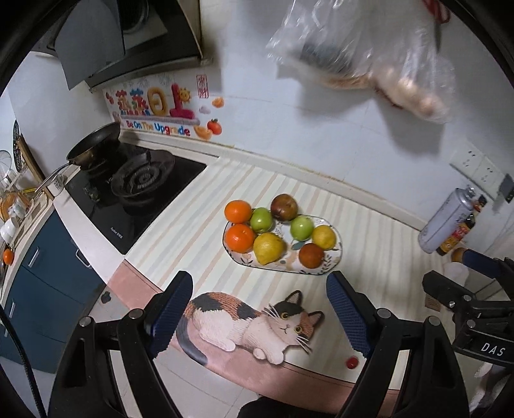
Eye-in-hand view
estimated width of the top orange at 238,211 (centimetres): 6.1
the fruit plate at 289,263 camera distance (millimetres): 420
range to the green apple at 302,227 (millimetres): 419
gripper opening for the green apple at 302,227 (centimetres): 5.2
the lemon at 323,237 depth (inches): 15.9
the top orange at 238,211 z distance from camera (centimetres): 42.6
